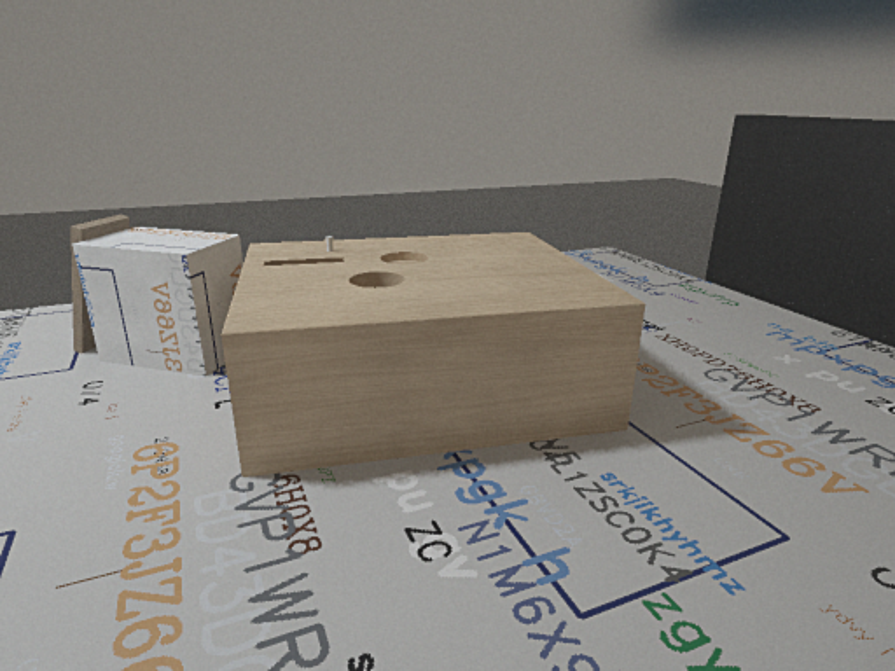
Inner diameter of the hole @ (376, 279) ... 3 centimeters
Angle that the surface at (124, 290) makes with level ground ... 90°
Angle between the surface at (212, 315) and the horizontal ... 90°
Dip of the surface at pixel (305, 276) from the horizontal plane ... 0°
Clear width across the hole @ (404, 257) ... 3 centimeters
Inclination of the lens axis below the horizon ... 22°
